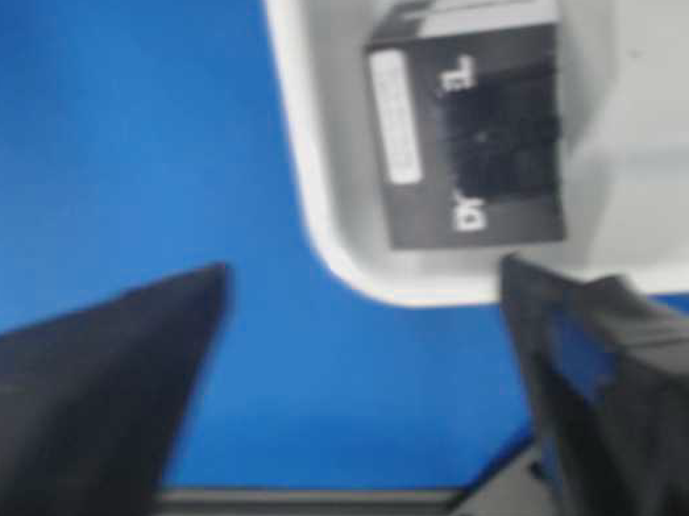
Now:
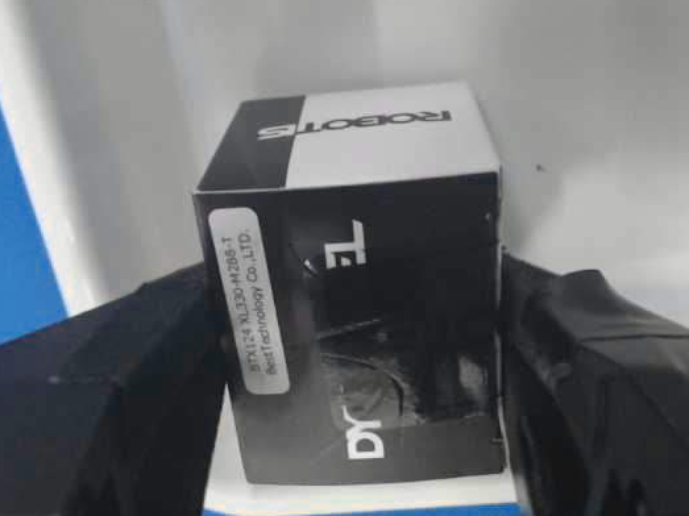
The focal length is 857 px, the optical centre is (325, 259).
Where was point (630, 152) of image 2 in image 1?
out of view
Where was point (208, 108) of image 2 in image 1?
[386, 4]
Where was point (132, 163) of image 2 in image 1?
[333, 42]
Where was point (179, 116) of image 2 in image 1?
[365, 10]
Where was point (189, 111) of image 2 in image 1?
[372, 6]
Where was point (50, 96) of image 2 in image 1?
out of view
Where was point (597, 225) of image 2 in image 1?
[675, 97]
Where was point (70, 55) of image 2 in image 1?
out of view
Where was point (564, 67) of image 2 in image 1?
out of view
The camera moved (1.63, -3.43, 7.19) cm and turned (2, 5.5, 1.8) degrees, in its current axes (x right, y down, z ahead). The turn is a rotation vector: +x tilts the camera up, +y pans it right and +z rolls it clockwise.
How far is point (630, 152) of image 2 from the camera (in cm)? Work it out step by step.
Same point in image 1: out of view, so can't triangulate
Depth ≈ 18.3 cm
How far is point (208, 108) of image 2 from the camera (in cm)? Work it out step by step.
Same point in image 1: (386, 4)
Lens distortion: small
Corrected for the turn = (386, 4) rotated by (-2, -5.5, -1.8) degrees = (296, 36)
Parallax in x = 296 − 208 = 88 px
Pixels from centre = 296 − 325 = -29 px
Depth = (focal length × move right − pixels from centre × move ahead) ÷ parallax = (857 × 1.63 − (-29) × 7.19) ÷ 88 = (1396.91 − (-208.51)) ÷ 88 = 1605.42 ÷ 88 = 18.2 cm
